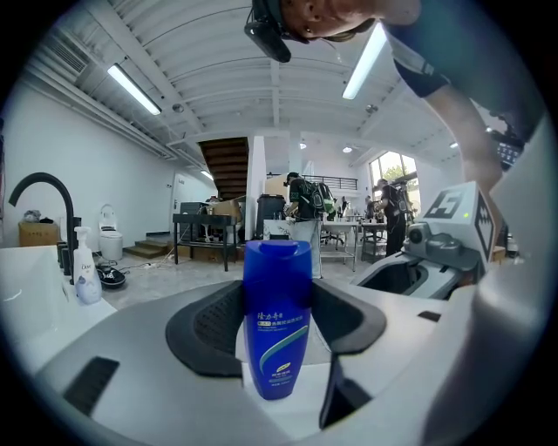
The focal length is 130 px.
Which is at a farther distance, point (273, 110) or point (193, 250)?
point (193, 250)

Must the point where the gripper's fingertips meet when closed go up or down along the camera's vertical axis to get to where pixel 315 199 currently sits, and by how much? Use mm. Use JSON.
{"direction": "up", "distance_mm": 319}

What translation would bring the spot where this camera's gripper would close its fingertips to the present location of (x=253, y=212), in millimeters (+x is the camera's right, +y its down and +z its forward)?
(-522, -219, 2617)

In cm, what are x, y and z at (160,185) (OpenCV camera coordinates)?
(-332.3, -101.9, 295.8)

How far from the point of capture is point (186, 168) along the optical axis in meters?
3.957

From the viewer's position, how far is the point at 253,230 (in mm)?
2693

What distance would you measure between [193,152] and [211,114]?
1592 mm

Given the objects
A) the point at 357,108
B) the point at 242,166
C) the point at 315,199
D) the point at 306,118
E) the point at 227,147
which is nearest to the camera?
the point at 315,199

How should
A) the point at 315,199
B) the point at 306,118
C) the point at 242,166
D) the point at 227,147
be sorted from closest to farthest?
the point at 315,199 < the point at 306,118 < the point at 227,147 < the point at 242,166

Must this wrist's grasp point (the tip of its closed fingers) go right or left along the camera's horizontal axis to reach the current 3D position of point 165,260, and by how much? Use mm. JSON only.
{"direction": "left", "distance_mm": 2073}

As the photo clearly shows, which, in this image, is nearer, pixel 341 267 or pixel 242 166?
pixel 341 267

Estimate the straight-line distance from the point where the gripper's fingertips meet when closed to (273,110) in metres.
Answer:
2.679

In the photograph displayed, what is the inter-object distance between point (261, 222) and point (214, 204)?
98.4 cm

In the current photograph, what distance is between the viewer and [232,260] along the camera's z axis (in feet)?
7.541

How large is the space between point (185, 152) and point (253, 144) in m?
2.025

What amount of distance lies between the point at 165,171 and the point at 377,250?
5767mm

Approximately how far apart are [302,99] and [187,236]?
3.426 metres

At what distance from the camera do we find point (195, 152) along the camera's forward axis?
327.5 centimetres

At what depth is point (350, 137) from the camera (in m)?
2.401

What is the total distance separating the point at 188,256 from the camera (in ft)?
7.616

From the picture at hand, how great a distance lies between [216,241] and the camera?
241.1cm

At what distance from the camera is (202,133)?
2.336 metres

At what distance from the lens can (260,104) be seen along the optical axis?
1.933 meters

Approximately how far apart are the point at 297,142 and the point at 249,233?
80.16 inches

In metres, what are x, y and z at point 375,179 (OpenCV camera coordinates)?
(4.760, -2.050, 5.432)

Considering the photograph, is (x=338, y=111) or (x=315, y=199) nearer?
(x=315, y=199)

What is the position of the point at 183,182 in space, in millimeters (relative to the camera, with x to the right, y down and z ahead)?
(-3279, -1338, 3929)
